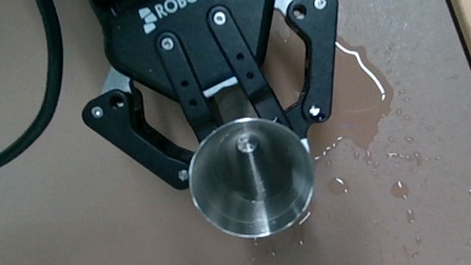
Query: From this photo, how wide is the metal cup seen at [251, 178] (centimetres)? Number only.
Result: 4.3
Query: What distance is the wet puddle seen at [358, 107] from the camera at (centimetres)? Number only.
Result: 29.9
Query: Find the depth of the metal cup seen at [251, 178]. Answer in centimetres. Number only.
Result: 16.8
